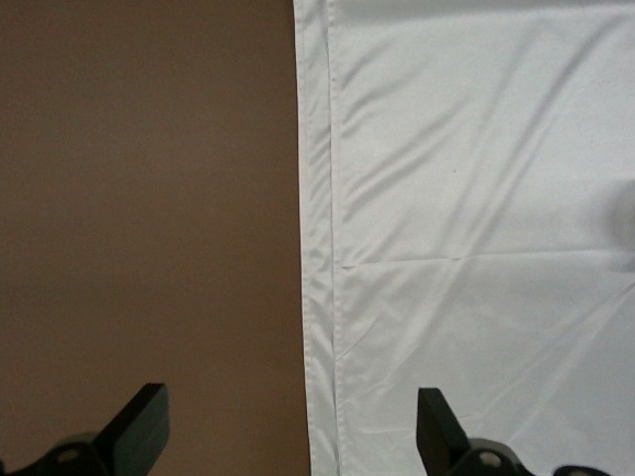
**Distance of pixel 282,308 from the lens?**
Approximately 59.0 cm.

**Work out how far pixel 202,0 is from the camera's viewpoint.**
Maybe 53.4 cm.

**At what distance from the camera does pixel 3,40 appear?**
It's 55.1 cm away.

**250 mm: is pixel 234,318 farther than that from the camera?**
yes

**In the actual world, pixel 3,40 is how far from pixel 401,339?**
65.6 cm or so.

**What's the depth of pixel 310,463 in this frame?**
Depth: 62.5 cm.

